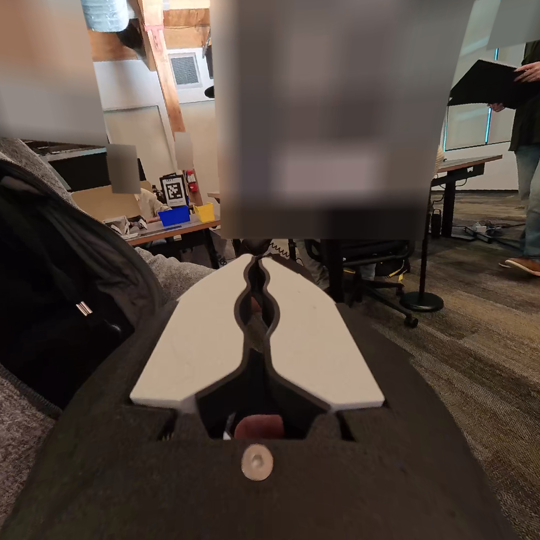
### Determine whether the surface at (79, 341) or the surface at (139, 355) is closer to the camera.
The surface at (139, 355)

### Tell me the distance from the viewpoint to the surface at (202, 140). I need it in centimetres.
444.7cm

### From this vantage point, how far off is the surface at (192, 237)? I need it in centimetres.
182.6cm

